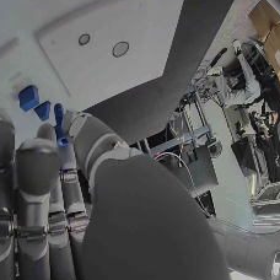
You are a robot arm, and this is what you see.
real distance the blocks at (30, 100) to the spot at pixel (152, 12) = 0.159 metres
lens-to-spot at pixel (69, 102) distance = 0.246 metres
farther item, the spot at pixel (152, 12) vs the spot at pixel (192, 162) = The spot at pixel (192, 162)
